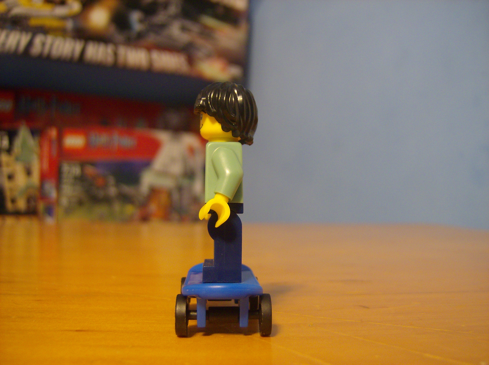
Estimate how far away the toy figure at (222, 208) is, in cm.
11.1
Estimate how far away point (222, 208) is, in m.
0.10
